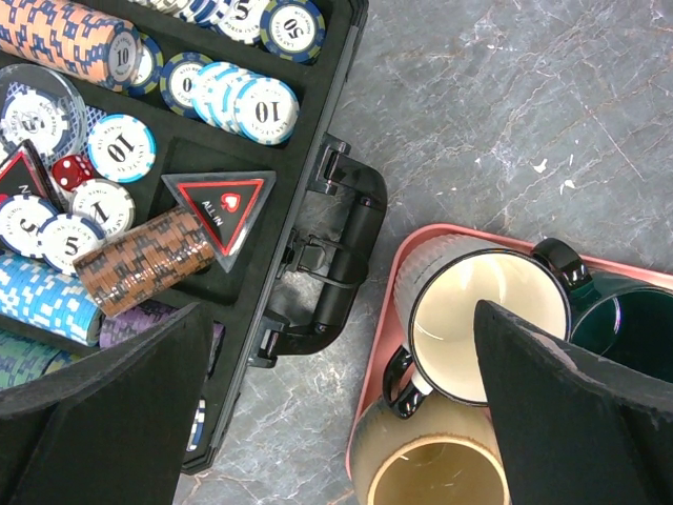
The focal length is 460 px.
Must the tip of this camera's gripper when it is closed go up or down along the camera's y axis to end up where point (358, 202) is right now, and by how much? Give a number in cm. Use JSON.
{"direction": "up", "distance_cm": 5.3}

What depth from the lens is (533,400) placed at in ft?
0.334

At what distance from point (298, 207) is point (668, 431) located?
23.5 cm

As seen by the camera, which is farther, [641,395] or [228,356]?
[228,356]

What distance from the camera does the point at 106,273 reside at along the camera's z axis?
0.814ft

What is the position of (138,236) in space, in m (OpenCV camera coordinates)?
(-0.111, -0.009, 0.258)

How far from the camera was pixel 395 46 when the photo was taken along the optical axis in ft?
1.035

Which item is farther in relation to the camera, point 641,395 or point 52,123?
point 52,123

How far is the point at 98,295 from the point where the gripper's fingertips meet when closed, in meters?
0.162

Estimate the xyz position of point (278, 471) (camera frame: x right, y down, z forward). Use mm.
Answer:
(-47, 175, 363)

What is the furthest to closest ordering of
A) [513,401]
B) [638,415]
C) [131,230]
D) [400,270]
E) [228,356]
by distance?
1. [400,270]
2. [228,356]
3. [131,230]
4. [513,401]
5. [638,415]

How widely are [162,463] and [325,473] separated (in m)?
0.286

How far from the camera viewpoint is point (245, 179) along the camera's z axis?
281 millimetres

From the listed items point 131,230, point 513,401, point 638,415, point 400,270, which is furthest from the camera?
point 400,270

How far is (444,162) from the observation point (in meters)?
0.326

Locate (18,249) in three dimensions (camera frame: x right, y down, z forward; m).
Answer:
(-0.195, -0.002, 0.281)

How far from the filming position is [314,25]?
27.7 cm

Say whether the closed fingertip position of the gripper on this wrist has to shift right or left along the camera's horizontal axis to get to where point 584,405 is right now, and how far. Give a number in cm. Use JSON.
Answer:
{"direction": "right", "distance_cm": 4.4}

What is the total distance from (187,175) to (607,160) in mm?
292

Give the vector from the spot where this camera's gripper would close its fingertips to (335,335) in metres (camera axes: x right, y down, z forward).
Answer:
(-0.002, 0.040, 0.180)

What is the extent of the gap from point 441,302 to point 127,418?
0.187 meters

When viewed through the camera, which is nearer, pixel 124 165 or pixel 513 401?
pixel 513 401

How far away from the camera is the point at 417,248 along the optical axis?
318 millimetres

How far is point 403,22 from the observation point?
0.313m

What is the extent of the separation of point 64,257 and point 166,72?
13.0 centimetres

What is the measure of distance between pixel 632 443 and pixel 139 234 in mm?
251

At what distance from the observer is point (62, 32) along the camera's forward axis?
24.8cm
